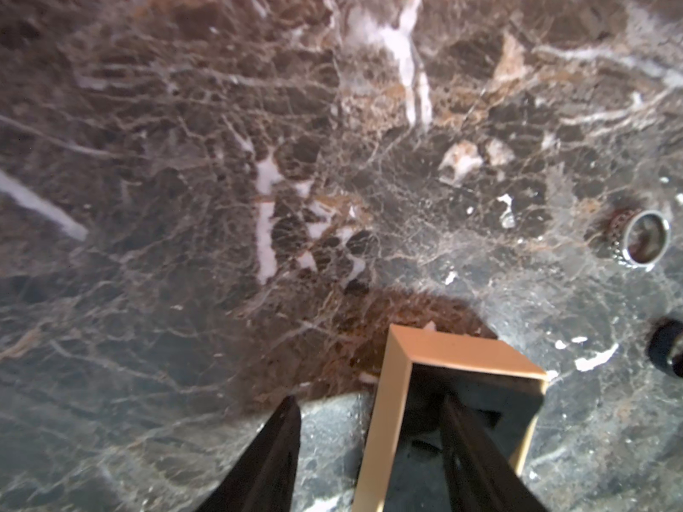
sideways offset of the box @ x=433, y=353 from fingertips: Right: 2.1 cm
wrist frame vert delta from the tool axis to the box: Up: 1.9 cm
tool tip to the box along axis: 0.6 cm
